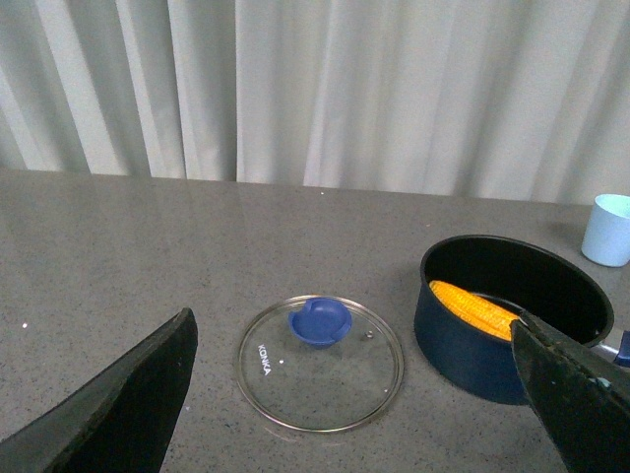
Tell me how far into the scene the lid @ [320, 366] sits, measured from the camera. I need it in millimeters. Answer: Roughly 390 mm.
Tell me how far into the scene the point at [133, 236] sits, measured from the camera. I need it in millimeters. Answer: Roughly 599 mm.
Tell me how far into the scene the point at [201, 274] sits, measured from the camera. I need it in millimeters. Answer: Roughly 516 mm.
Tell me how far into the scene the point at [572, 65] sits, measured from the camera. I need it in millimeters. Answer: Roughly 587 mm.
Tell me how far into the scene the point at [224, 356] sits, measured from the camera. I need it in millimeters. Answer: Roughly 399 mm.
